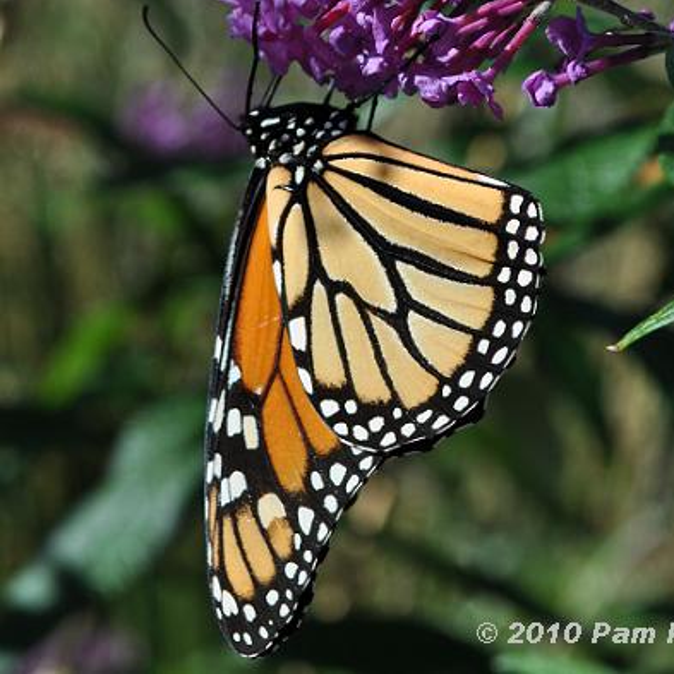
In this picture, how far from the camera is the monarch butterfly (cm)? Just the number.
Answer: 26.4
